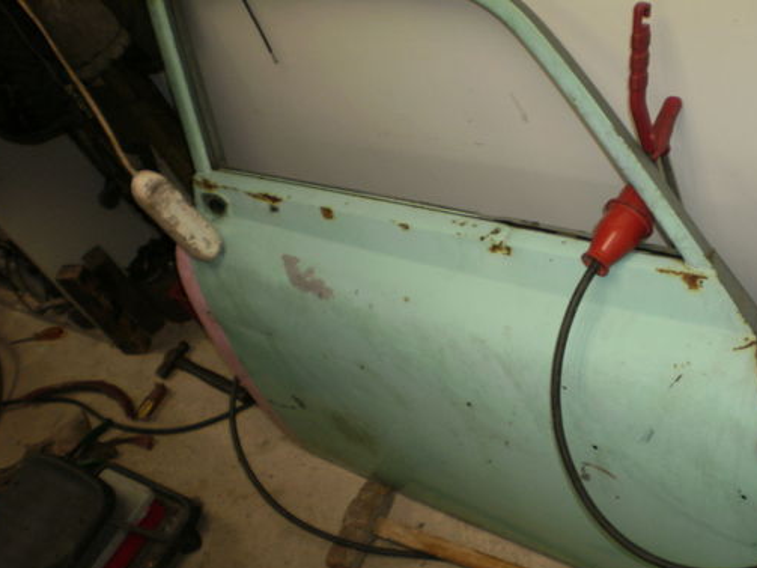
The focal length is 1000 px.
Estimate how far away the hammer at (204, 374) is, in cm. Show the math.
Edges: (156, 369), (253, 400)
Physical span across the line of sight ≈ 24.3 cm
Span in pixels = √((253 - 156)² + (400 - 369)²) = 102 px
Distance = focal length · physical span / span in pixels = 1000 · 24.3 / 102 = 238.2 cm
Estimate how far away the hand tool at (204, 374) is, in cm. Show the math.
Edges: (156, 369), (253, 400)
Physical span across the line of sight ≈ 24.3 cm
Span in pixels = √((253 - 156)² + (400 - 369)²) = 102 px
Distance = focal length · physical span / span in pixels = 1000 · 24.3 / 102 = 238.2 cm
